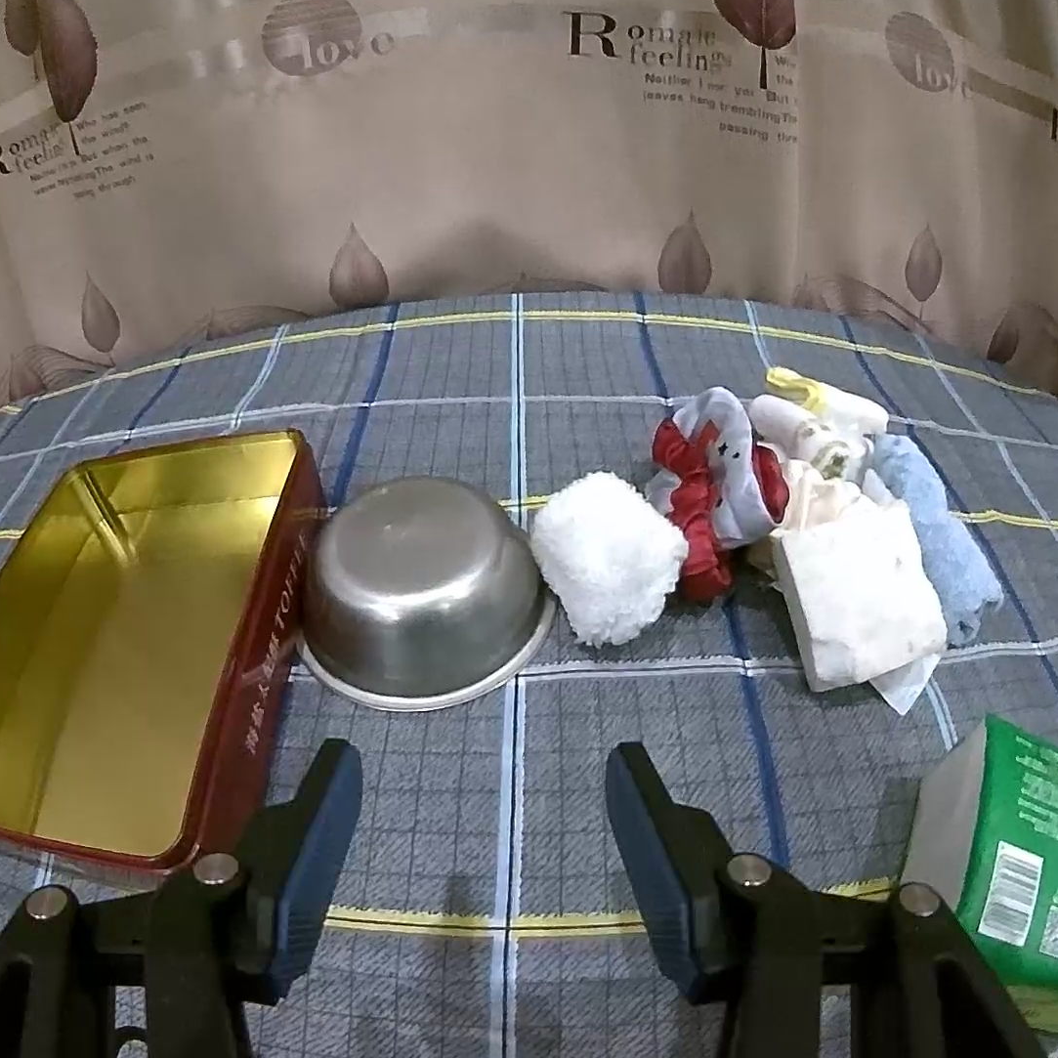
The steel bowl @ <429, 602> measures 11.5 cm across.
Seen from the camera, the blue towel @ <966, 584> lies at a depth of 21.6 cm.
When the steel bowl @ <429, 602> and the grey plaid cloth @ <483, 1021> are compared by distance to the camera, the closer is the grey plaid cloth.
